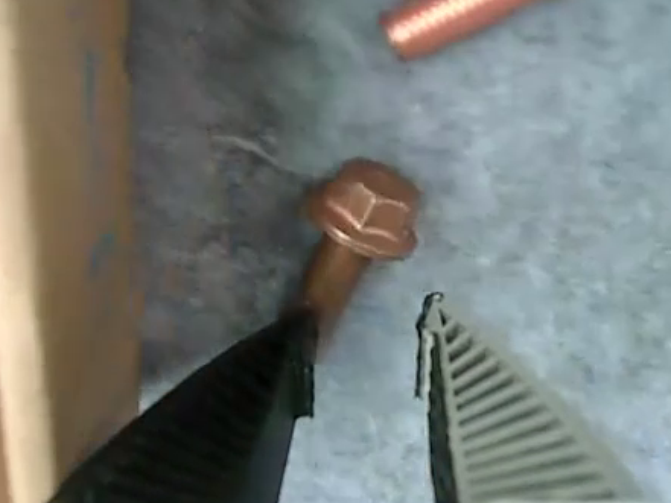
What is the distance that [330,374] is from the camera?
0.472 feet

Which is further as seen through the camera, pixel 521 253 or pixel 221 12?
pixel 521 253

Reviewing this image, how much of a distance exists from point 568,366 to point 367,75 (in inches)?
3.09

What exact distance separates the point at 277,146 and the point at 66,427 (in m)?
0.06

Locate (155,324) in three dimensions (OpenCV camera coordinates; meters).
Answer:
(-0.034, 0.014, 0.134)

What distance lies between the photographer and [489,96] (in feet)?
0.39

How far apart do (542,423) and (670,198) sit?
6.4 cm

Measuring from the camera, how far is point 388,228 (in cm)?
10.9

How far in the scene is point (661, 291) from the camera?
0.468 feet

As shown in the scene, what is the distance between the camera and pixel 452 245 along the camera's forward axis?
0.436 feet

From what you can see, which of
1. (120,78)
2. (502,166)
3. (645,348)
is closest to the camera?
(120,78)

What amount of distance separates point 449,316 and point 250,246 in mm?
39

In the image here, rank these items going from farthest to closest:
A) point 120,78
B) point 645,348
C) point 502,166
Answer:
point 645,348, point 502,166, point 120,78

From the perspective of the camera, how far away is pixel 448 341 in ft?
0.37

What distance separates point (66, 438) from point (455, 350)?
58 millimetres

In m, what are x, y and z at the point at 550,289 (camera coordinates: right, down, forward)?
(0.044, 0.008, 0.140)

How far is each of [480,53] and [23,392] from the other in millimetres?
87

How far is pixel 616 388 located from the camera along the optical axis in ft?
0.50

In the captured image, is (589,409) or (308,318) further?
(589,409)

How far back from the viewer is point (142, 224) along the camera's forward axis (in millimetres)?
124

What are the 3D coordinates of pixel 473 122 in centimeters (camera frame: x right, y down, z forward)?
(2.5, -2.3, 12.2)

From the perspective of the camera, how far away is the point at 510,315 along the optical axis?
141 mm

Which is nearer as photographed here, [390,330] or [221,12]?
[221,12]
